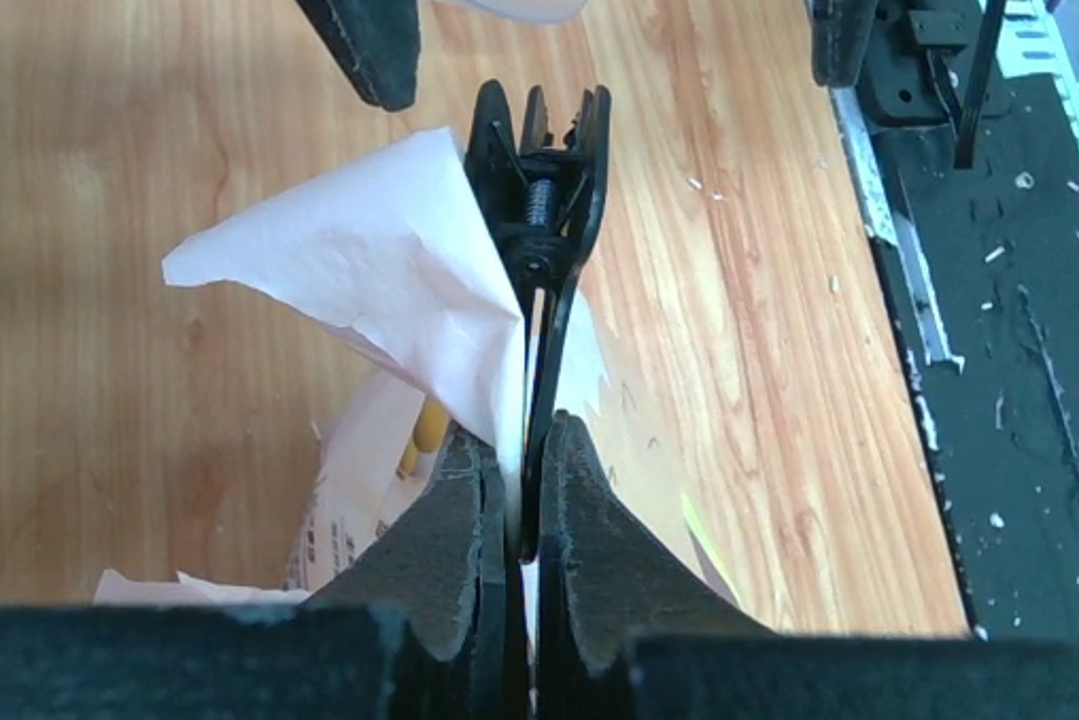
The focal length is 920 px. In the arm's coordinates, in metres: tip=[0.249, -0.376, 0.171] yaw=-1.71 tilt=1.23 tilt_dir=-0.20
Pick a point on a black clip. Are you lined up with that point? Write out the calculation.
Black clip: at (538, 181)
Spot straight below the gripper: (524, 434)
Error right in the picture: about 0.000 m
Error up in the picture: about 0.038 m
Picture right, in the arm's axes = (cos(yaw), sin(yaw)) = (cos(-1.71), sin(-1.71)) = (-0.139, -0.990)
Picture up, in the arm's axes = (-sin(yaw), cos(yaw)) = (0.990, -0.139)
Move = error right * picture right + error up * picture up = 0.000 * (-0.139, -0.990) + 0.038 * (0.990, -0.139) = (0.038, -0.005) m
Target = tip + move = (0.249, -0.376) + (0.038, -0.005) = (0.287, -0.381) m
Distance to move = sqrt(0.038^2 + (-0.005)^2) = 0.038 m
Lined up (within 0.02 m)? 0.038 >= 0.02, so no
